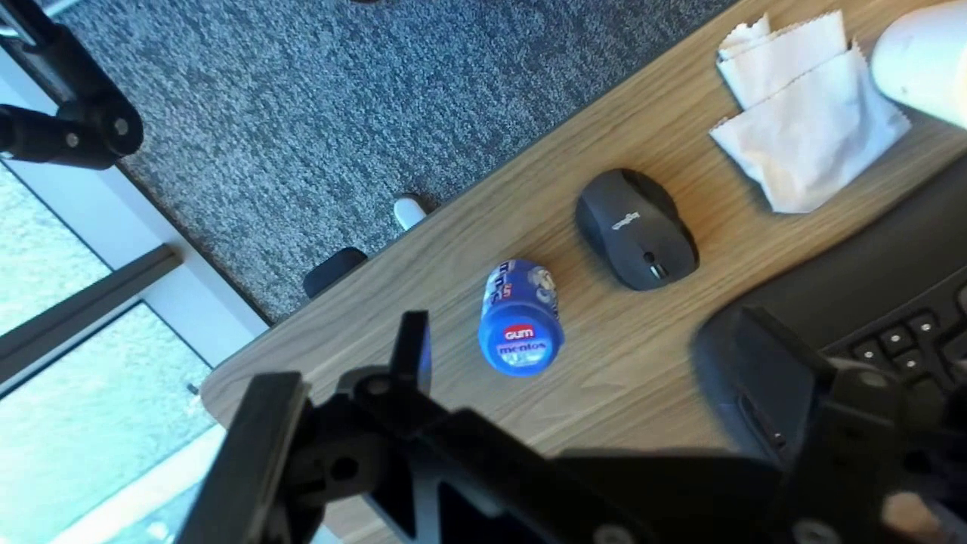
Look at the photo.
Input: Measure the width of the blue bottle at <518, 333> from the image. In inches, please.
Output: 2 inches
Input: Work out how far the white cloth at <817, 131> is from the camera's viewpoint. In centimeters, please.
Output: 39 centimeters
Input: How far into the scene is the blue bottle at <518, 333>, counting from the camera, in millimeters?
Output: 366 millimeters
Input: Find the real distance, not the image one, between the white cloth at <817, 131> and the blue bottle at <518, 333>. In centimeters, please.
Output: 25 centimeters
